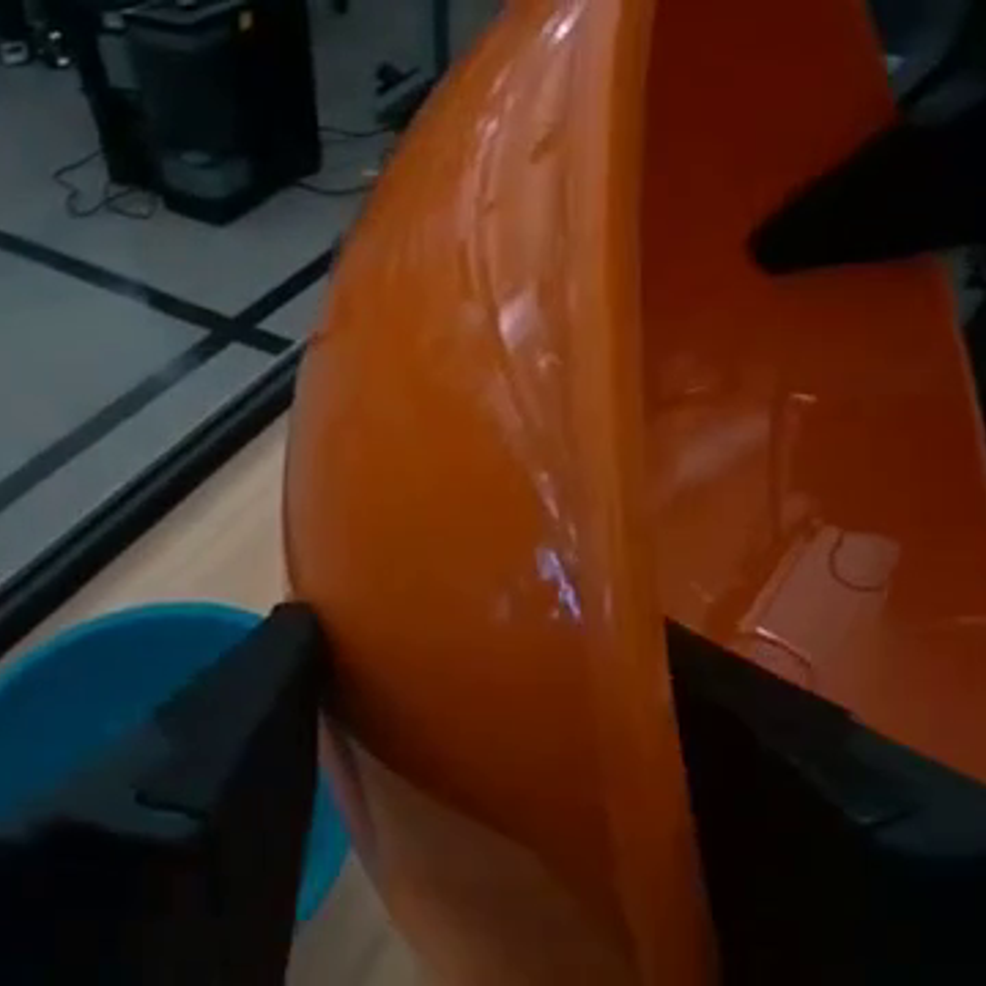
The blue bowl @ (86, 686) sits thirty-five centimetres from the camera.
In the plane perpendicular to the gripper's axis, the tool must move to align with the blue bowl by fourteen centimetres left and thirteen centimetres down.
